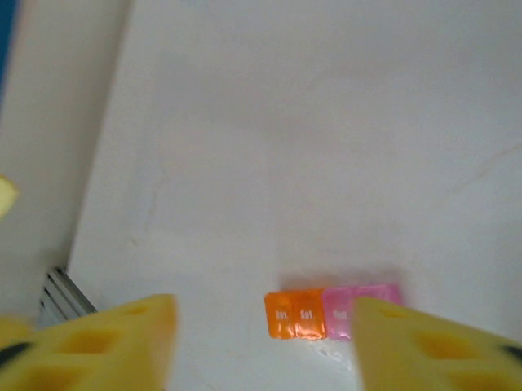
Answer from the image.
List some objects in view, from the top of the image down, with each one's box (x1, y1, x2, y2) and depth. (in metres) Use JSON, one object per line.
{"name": "ridged metal piece", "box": [38, 268, 96, 329], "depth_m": 0.585}
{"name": "orange and pink packet", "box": [265, 283, 403, 340], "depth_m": 0.265}

